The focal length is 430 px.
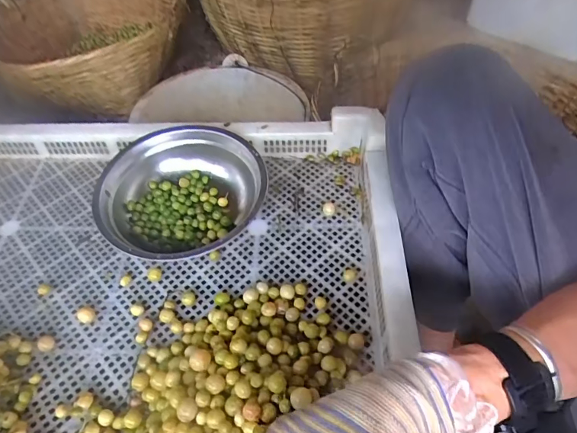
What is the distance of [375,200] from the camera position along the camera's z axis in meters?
0.46

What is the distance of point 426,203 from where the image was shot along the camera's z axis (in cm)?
40.4

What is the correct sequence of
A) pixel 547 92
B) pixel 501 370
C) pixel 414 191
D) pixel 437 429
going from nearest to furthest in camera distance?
1. pixel 437 429
2. pixel 501 370
3. pixel 414 191
4. pixel 547 92

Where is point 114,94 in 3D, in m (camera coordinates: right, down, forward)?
(-0.425, -0.297, 1.044)

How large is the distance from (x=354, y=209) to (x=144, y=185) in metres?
0.25

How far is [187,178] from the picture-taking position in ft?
1.74

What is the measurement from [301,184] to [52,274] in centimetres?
29.8

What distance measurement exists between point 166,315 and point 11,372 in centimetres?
14.4

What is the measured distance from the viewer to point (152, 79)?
43.00 inches

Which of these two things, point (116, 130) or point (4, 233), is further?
point (116, 130)

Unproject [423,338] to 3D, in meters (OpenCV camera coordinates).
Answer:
(0.156, 0.141, 0.491)

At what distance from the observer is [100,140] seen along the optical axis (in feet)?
1.82

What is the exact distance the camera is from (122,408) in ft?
1.23

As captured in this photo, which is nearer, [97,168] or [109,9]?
[97,168]

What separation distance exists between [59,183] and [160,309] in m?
0.24

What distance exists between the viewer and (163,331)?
0.42m

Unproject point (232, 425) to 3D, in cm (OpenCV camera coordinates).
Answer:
(-4.3, 15.8, 32.2)

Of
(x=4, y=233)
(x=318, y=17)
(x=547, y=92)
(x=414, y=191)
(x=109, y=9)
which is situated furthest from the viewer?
(x=109, y=9)

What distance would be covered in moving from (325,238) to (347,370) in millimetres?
151

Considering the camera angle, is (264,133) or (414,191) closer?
(414,191)

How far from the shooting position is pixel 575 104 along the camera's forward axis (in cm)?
83.0

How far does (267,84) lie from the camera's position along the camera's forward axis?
870mm

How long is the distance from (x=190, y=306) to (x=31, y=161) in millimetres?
325
